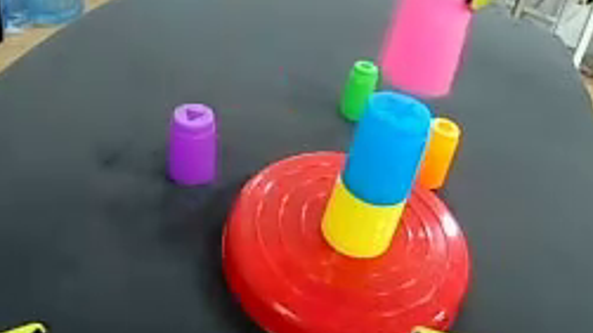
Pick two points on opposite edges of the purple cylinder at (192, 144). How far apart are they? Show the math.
Actual size ~ 5.9 cm
Endpoints: (192, 105), (192, 183)
Size in pixels = 183 - 105 = 78 px
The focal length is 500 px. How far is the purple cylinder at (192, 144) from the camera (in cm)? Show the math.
Distance from the camera = focal length * actual size / size in pixels = 500 * 5.9 / 78 = 37.8 cm
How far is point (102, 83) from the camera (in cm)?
48.3
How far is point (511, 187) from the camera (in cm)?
41.0
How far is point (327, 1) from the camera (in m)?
0.715
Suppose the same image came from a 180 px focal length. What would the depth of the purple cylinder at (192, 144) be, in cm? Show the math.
Distance from the camera = focal length * actual size / size in pixels = 180 * 5.9 / 78 = 13.6 cm
